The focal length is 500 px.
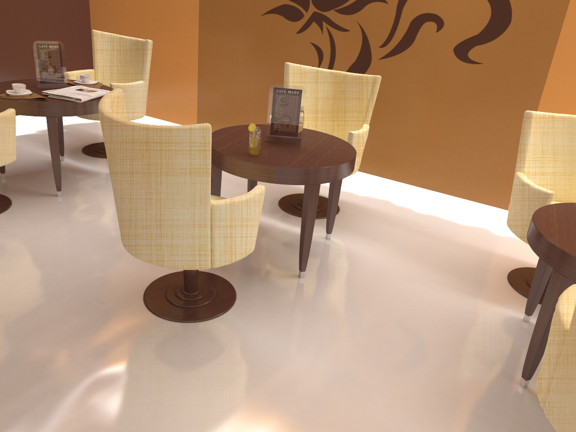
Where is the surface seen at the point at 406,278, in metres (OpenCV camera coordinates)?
(0.71, 0.37, 2.99)

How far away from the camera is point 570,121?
2.96 meters

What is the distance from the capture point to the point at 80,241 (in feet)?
9.94

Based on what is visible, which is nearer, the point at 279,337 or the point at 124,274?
the point at 279,337

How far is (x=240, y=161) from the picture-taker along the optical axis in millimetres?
2588

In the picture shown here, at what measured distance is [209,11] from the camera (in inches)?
185

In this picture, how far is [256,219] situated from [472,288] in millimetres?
1462

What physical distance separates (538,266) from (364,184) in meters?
2.04

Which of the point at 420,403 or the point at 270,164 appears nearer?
the point at 420,403

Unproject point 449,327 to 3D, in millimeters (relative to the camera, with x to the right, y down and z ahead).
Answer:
(833, 575, 2570)

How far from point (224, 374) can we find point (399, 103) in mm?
2776

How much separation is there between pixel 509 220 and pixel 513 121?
1.11 m

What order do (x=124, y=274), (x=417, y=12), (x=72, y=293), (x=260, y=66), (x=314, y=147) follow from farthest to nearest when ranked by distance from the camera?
(x=260, y=66), (x=417, y=12), (x=314, y=147), (x=124, y=274), (x=72, y=293)

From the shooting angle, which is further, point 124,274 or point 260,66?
point 260,66

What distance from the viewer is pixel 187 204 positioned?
79.1 inches

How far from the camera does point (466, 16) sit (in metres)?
3.61

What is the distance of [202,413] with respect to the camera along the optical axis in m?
1.91

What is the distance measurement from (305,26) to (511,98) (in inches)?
70.0

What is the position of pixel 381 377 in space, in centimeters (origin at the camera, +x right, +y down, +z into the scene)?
(41, 71, 218)

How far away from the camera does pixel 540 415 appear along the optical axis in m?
2.06

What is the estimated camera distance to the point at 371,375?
219cm

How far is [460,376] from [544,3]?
260 cm

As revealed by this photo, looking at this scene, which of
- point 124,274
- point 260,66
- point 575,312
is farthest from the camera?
point 260,66
